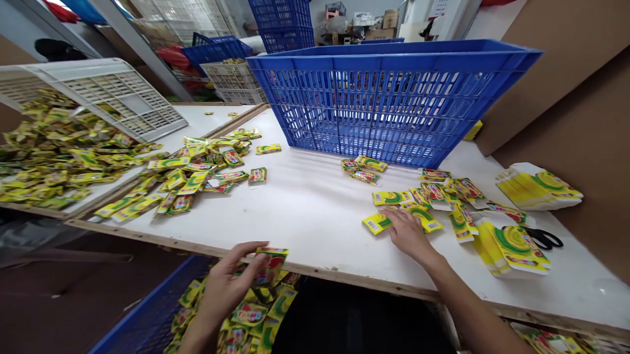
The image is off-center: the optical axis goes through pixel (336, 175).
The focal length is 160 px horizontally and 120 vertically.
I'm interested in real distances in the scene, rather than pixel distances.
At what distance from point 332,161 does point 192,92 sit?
321.7 centimetres

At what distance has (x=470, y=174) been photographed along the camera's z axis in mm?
586

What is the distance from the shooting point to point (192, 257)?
61.3 cm

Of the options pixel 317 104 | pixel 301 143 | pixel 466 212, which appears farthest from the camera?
pixel 301 143

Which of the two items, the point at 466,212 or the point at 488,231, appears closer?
the point at 488,231

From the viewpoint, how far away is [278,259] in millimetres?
290

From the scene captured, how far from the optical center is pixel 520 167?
470 millimetres

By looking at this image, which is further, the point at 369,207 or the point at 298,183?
the point at 298,183

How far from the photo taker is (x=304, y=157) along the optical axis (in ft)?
2.258

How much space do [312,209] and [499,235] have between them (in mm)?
451

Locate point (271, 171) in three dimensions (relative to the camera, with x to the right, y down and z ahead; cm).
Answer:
(-26.1, -2.0, 62.6)

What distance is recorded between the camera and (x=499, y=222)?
1.218ft

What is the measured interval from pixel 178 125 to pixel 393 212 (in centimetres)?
129.2

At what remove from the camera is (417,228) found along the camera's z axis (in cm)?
33.4

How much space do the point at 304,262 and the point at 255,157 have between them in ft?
1.924

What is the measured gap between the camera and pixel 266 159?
69.2 cm

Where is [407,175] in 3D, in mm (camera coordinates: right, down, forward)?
(258, 0, 573)

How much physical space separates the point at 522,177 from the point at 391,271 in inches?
19.75

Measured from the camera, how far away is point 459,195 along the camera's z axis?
47.4 centimetres

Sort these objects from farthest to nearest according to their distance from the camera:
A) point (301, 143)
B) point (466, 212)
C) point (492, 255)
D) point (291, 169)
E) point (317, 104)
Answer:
point (301, 143), point (291, 169), point (317, 104), point (466, 212), point (492, 255)

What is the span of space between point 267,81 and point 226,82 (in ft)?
6.307

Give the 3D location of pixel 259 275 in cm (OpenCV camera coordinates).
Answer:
(-14.0, 24.1, 28.4)
